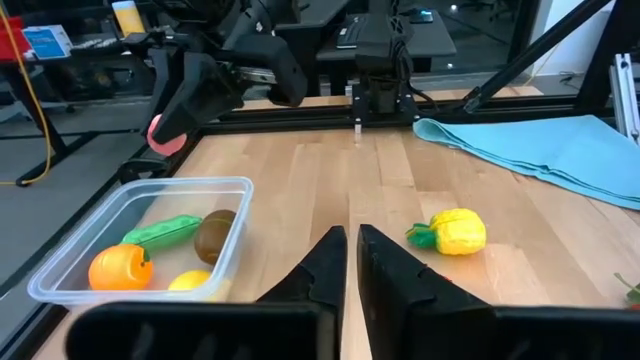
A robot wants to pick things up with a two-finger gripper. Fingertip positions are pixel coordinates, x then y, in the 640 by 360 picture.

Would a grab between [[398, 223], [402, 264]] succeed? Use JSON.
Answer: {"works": false, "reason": "misses"}

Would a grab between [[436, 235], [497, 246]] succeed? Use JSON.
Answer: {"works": false, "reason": "finger_hits_object"}

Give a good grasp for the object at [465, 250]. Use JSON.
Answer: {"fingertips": [[417, 220], [483, 267]]}

